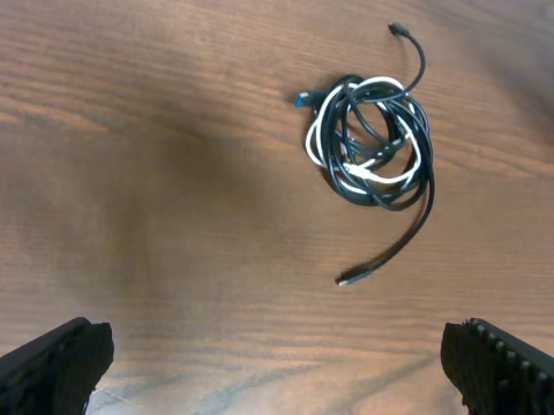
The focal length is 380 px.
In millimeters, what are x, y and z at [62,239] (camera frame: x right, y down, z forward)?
(-152, 23, 266)

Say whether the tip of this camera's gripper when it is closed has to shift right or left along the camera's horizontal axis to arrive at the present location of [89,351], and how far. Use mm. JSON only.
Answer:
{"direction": "left", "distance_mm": 46}

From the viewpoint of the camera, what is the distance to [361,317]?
315 millimetres

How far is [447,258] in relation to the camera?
0.357m

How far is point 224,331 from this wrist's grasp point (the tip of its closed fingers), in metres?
0.198

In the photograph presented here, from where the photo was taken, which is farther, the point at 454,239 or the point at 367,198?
the point at 454,239

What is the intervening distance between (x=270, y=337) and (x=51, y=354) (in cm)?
22.6

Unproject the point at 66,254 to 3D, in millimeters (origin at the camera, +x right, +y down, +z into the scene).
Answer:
(-149, 33, 264)

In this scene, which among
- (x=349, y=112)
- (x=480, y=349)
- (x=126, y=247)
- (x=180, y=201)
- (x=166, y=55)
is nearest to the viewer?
(x=480, y=349)

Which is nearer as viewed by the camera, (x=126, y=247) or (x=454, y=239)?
(x=126, y=247)

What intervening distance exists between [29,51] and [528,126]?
523mm

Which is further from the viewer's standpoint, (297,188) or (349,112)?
(349,112)

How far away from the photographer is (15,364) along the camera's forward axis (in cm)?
6.9

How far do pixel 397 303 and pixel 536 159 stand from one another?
0.869 ft

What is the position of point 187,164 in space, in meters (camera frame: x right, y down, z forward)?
(-0.073, -0.035, 0.308)

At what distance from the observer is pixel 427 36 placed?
43.9 centimetres

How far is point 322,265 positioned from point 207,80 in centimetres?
19.3

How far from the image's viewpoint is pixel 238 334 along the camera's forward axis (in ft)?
0.928

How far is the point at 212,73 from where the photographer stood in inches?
13.38

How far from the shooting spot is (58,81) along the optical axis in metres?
0.296

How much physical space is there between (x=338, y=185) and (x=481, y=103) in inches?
9.47

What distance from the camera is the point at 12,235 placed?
257mm

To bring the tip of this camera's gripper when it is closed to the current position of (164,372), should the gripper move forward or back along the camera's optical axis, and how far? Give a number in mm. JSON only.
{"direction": "forward", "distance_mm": 166}

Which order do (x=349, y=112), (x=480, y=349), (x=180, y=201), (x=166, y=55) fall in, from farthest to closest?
(x=349, y=112) → (x=166, y=55) → (x=180, y=201) → (x=480, y=349)

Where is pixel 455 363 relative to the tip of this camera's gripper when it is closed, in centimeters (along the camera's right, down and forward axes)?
(4.9, 0.9, 0.6)

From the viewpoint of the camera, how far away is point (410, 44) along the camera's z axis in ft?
1.399

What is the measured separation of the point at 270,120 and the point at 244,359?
204 millimetres
